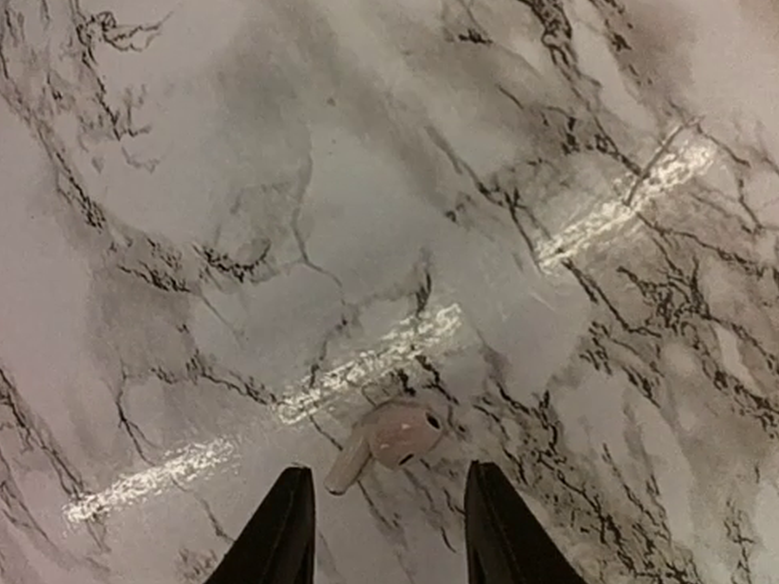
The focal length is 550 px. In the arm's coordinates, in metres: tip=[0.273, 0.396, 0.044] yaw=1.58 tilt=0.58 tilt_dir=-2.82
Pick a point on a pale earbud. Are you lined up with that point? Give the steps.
Pale earbud: pixel (402, 431)
Where the gripper would land: (418, 440)
Offset right in the image ≈ -0.004 m
Offset up in the image ≈ 0.002 m
Image right, in the arm's axes = (cos(yaw), sin(yaw)) = (cos(1.58), sin(1.58)) = (-0.009, 1.000)
Image up, in the arm's axes = (-sin(yaw), cos(yaw)) = (-1.000, -0.009)
Move = offset right × image right + offset up × image up = -0.004 × (-0.009, 1.000) + 0.002 × (-1.000, -0.009) = (-0.002, -0.004) m
Goal = tip + move = (0.273, 0.396) + (-0.002, -0.004) = (0.271, 0.392) m
Distance to move = √((-0.002)² + (-0.004)²) = 0.004 m
Lined up (within 0.02 m)? 0.004 < 0.02, so yes
